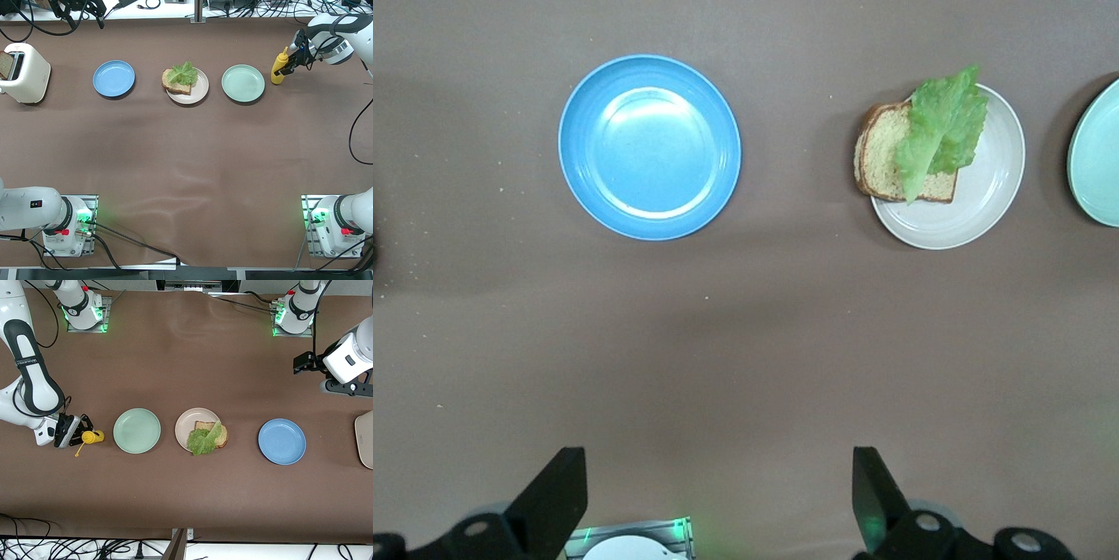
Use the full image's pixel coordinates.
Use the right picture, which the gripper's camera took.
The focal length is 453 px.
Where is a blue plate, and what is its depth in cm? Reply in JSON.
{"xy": [649, 146], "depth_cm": 51.3}
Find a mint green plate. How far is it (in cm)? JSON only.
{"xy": [1102, 150], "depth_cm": 57.2}
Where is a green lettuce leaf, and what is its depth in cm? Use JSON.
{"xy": [941, 128], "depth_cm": 48.6}
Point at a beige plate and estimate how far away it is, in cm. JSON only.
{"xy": [982, 209], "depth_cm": 57.5}
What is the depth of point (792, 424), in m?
0.660
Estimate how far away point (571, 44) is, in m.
0.479
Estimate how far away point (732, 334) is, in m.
0.605
